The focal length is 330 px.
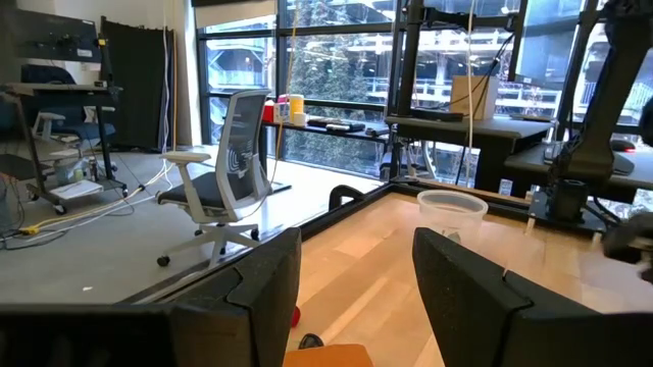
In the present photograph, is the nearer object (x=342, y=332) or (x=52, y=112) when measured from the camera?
(x=342, y=332)

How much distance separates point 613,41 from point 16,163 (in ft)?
13.361

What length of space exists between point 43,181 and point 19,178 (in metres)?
0.400

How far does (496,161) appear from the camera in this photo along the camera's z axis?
974 mm

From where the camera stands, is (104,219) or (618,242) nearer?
(618,242)

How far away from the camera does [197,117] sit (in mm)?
4331

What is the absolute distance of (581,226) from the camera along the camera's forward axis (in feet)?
1.974

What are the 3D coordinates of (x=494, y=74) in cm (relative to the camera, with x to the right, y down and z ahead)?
(58.6, -39.8, 116.4)

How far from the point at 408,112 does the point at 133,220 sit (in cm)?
226.4

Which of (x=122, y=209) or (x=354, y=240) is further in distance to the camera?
(x=122, y=209)

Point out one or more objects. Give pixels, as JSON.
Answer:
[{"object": "cup", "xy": [452, 212]}]

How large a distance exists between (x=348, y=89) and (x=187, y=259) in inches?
93.15

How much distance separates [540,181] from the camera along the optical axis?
0.898 m

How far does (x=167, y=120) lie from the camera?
4.007m

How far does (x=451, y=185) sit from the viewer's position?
2.854 feet

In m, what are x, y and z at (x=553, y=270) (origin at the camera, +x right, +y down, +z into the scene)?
(0.333, 0.125, 0.486)

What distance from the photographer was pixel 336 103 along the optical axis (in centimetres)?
360.9

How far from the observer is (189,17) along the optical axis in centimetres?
403.8
